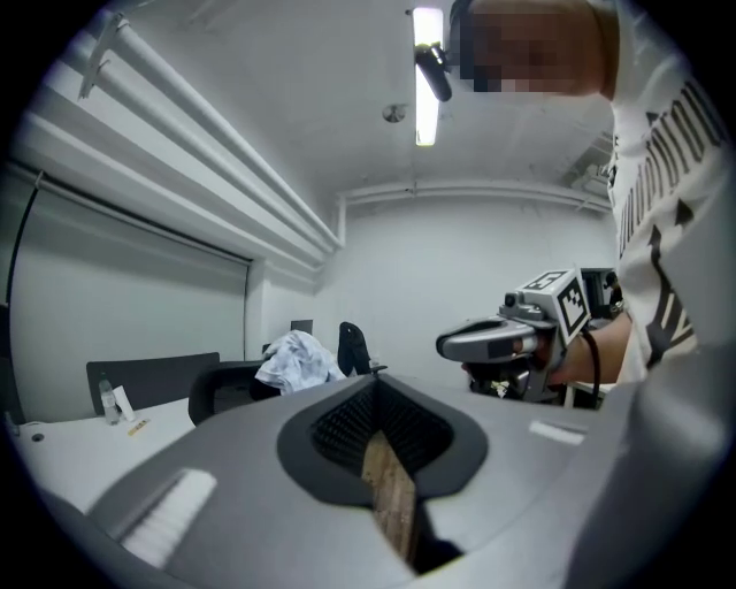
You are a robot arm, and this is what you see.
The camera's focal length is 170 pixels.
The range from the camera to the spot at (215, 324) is 1.11 m.
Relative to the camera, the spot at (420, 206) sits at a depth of 2.27 m.
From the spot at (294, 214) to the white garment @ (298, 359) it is 1.83 m.
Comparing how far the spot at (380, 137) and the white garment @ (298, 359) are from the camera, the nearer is the white garment @ (298, 359).
